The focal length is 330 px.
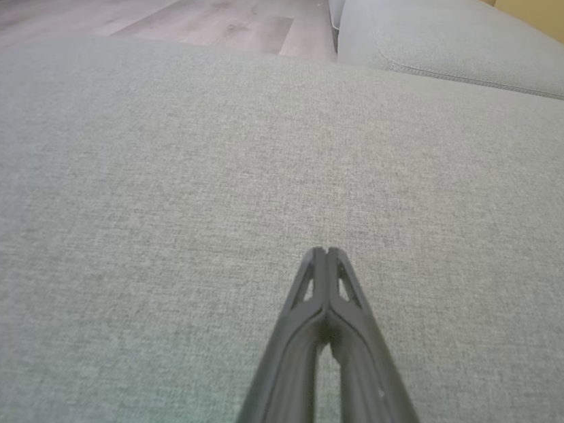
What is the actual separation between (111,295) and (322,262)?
89 mm

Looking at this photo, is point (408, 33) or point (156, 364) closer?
point (156, 364)

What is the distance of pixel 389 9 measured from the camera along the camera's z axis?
768 millimetres

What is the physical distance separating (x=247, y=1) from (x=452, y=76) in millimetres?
2280

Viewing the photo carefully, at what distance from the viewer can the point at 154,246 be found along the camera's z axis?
15.2cm

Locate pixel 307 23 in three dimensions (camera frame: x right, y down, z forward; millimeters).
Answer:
(163, -1150, 2091)

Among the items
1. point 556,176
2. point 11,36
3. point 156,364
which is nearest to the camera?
point 156,364

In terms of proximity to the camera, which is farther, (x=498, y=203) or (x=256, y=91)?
(x=256, y=91)

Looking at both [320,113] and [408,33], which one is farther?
[408,33]

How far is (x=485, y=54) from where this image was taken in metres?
0.562

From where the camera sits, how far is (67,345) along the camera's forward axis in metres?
0.122

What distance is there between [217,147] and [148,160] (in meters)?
0.038

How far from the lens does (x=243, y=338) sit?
12.4cm

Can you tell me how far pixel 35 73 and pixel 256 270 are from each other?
0.888ft

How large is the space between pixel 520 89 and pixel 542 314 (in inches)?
21.85

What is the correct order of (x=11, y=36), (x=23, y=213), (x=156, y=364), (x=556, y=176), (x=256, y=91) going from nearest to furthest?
(x=156, y=364), (x=23, y=213), (x=556, y=176), (x=256, y=91), (x=11, y=36)

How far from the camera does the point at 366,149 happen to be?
21.3 cm

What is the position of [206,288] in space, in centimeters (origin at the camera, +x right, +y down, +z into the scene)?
(-3.0, 3.2, 13.8)

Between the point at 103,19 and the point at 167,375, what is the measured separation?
2.061 metres

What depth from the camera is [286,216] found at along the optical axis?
167 mm

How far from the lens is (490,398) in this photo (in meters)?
0.108

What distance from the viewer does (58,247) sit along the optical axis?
0.151 meters

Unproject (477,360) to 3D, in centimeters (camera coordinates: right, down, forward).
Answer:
(7.6, 5.8, 11.8)
